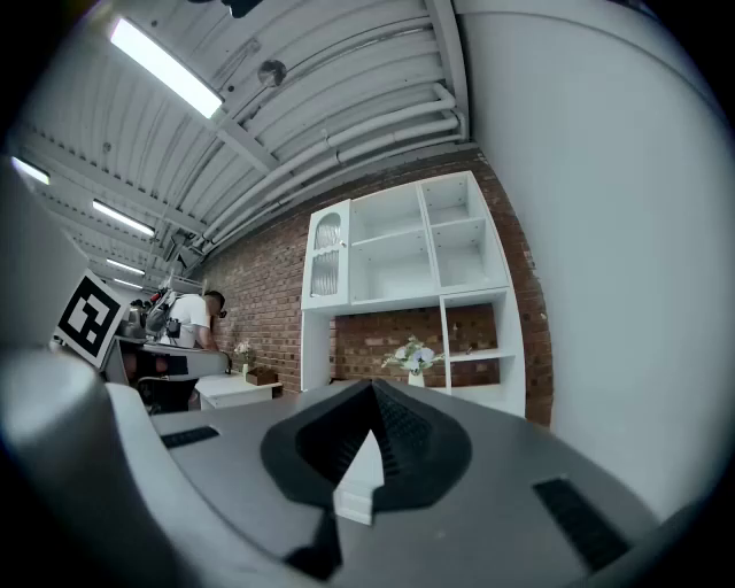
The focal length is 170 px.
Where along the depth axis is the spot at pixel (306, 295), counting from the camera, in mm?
903 millimetres
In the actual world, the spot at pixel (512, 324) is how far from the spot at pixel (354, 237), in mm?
860 millimetres
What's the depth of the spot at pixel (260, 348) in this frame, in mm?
1410 millimetres
